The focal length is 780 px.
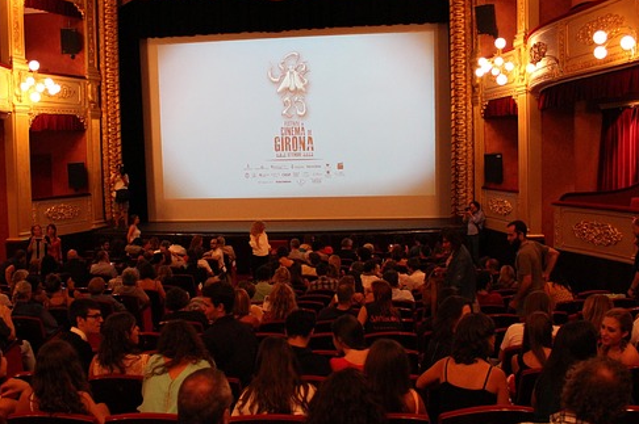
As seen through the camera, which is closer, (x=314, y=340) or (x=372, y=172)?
(x=314, y=340)

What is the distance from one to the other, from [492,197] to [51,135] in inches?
381

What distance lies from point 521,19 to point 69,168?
9.55 metres

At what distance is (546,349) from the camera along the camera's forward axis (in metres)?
4.42

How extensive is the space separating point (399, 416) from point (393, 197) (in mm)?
13281

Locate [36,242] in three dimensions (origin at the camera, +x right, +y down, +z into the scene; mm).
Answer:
(-4466, 476, 12253)

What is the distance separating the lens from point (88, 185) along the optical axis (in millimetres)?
16670

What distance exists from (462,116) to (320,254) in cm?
656

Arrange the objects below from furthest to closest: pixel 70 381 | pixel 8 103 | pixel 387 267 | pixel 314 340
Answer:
pixel 8 103 → pixel 387 267 → pixel 314 340 → pixel 70 381

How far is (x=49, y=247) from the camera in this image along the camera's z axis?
12.9 meters

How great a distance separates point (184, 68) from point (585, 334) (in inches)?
567

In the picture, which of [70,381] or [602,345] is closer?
[70,381]

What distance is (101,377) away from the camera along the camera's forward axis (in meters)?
4.30

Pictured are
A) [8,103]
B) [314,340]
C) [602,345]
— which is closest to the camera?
[602,345]

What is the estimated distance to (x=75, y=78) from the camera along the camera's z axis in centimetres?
1621

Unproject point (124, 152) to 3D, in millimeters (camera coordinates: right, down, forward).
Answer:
(-4303, -1305, 17117)

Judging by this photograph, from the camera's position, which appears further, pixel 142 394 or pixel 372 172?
pixel 372 172

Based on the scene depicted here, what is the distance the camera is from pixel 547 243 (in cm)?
1363

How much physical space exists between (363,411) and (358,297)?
16.0 ft

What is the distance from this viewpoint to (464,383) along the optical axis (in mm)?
3909

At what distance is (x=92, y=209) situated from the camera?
16.6m

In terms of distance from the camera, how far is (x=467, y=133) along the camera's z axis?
15.9m

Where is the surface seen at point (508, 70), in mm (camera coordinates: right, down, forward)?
(3335, -2511, 13764)
